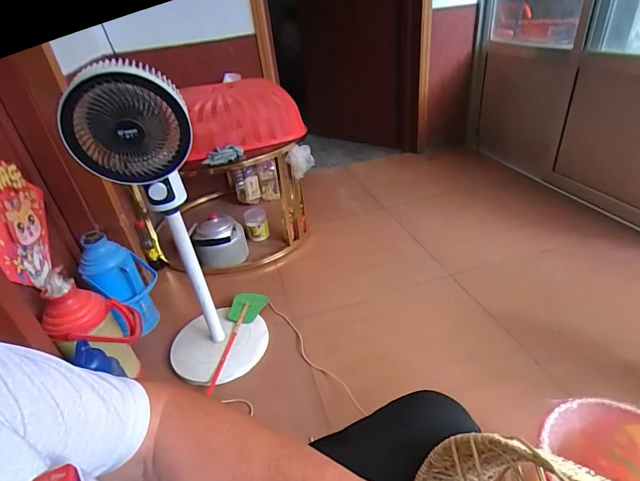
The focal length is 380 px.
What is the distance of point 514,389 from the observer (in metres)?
1.054

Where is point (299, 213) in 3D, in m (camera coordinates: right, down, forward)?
(-0.088, -0.114, 1.622)

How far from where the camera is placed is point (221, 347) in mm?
1143

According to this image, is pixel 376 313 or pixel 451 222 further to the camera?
pixel 451 222

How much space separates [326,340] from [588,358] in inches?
28.91

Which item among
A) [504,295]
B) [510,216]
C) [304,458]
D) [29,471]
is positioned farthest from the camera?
[510,216]

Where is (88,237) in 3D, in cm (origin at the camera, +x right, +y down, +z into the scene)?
(-65.8, -0.9, 107.7)

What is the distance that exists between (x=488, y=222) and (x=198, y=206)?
4.486 ft

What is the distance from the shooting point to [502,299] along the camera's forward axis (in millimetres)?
1244

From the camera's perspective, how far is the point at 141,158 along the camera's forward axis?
0.726m

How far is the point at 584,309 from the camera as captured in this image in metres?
1.139

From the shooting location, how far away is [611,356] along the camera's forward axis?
1035 mm

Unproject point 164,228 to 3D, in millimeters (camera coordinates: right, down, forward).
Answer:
(-655, -50, 1593)

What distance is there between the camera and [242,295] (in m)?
1.297

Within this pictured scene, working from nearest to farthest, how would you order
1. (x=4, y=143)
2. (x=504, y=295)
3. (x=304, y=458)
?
(x=304, y=458) → (x=4, y=143) → (x=504, y=295)

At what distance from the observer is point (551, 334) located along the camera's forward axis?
3.673 feet

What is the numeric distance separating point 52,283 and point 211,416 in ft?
2.536

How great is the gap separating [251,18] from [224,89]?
0.356 meters

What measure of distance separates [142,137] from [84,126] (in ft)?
0.347

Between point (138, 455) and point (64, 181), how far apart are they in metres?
1.055

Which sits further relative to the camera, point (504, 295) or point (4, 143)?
point (504, 295)

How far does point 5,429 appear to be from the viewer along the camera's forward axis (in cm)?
22.4

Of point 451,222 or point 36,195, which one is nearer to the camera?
point 36,195
